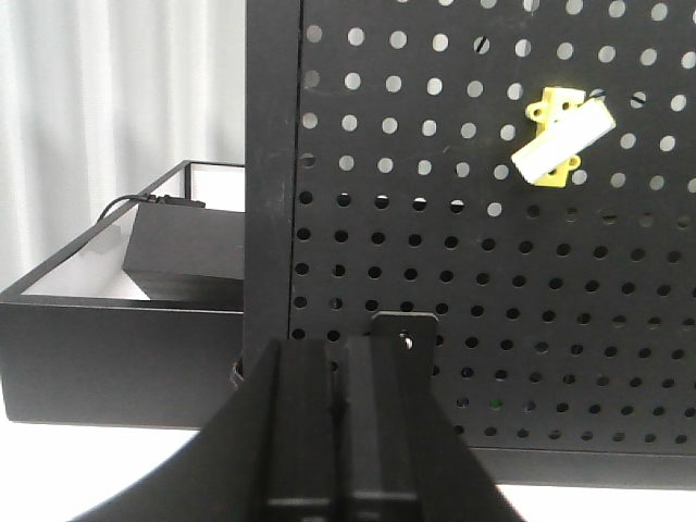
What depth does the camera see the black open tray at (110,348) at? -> 10.8 inches.
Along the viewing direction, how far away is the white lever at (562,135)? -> 7.8 inches.
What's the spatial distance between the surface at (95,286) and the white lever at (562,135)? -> 12.0 inches.
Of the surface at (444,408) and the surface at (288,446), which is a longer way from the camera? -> The surface at (444,408).
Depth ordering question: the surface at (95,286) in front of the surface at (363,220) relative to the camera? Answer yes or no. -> No.
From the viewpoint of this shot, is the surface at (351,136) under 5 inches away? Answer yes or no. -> No.
